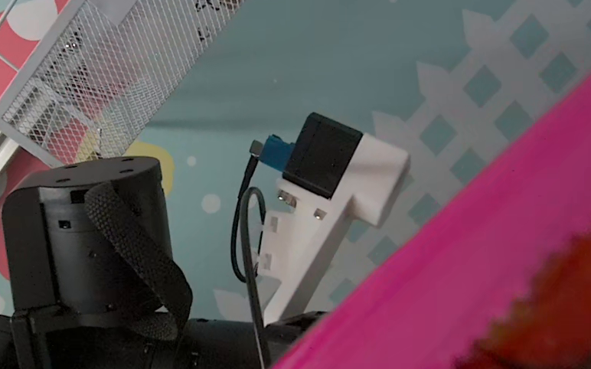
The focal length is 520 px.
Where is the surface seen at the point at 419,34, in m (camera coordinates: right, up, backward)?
(0.112, 0.134, -0.528)

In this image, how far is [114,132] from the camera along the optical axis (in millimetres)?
338

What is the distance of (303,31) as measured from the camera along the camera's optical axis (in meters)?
0.499

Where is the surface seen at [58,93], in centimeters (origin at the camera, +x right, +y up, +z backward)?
(-15.5, 5.6, -31.3)

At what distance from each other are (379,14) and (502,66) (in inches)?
5.40

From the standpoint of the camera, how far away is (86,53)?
1.017 feet

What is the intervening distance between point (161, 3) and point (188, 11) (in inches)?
0.72

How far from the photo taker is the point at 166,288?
0.217 metres

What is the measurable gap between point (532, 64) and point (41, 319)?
519 mm

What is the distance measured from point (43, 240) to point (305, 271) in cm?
11.4

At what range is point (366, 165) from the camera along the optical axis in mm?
222

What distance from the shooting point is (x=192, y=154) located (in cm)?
50.6

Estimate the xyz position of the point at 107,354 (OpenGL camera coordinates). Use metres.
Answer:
(-0.086, -0.072, -0.221)

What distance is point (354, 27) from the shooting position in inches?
20.10

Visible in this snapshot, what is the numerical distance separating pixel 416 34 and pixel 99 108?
326 millimetres

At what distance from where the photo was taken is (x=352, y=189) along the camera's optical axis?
0.725 ft

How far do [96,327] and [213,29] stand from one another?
7.85 inches

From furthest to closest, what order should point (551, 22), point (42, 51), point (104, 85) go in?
point (551, 22) → point (104, 85) → point (42, 51)

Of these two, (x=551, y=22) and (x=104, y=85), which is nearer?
(x=104, y=85)

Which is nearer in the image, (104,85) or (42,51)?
(42,51)

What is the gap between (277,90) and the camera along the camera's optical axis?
1.668 ft

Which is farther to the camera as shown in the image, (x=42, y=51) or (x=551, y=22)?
(x=551, y=22)

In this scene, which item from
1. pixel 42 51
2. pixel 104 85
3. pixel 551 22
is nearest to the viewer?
pixel 42 51
